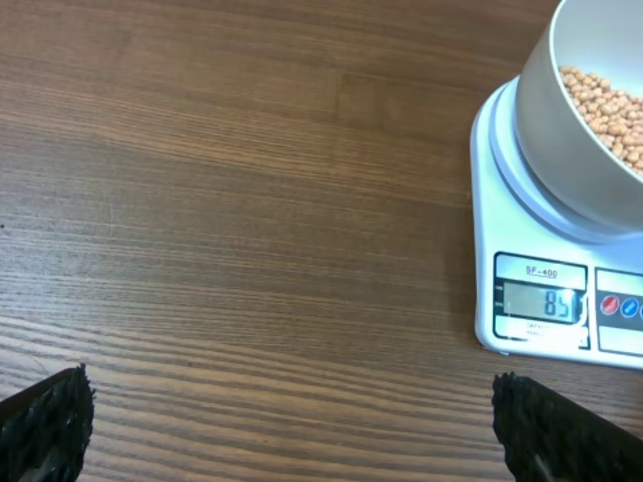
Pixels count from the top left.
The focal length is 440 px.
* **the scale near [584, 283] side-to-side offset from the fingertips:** 18.5 centimeters right
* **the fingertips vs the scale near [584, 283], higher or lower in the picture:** lower
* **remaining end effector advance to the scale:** 17.3 centimeters
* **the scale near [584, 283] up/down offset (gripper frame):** 7.7 centimeters down
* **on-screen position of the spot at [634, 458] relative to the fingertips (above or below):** below
